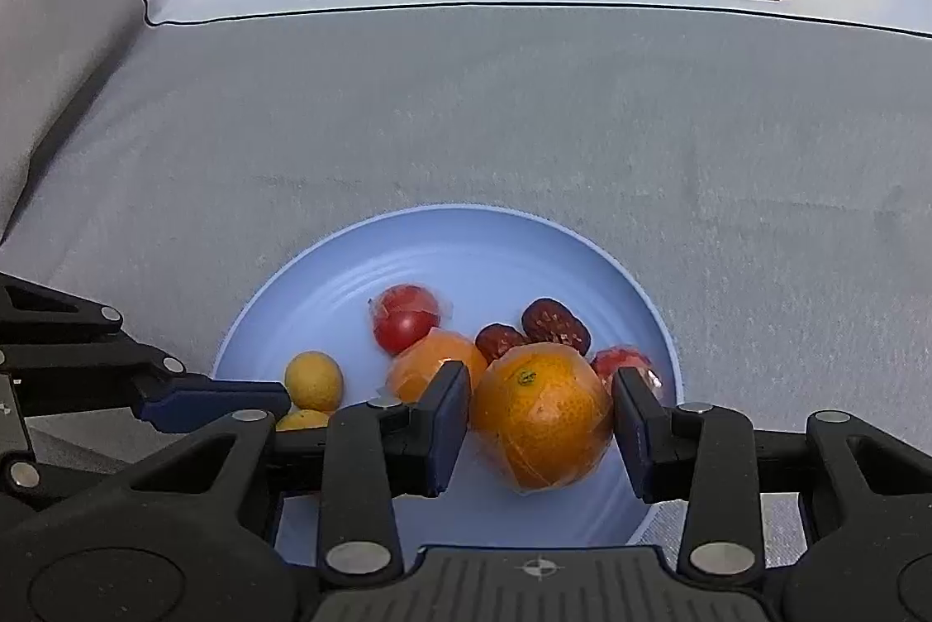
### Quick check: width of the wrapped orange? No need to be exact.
Best guess: 3 cm.

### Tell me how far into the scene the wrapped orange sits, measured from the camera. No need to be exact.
Looks like 13 cm.

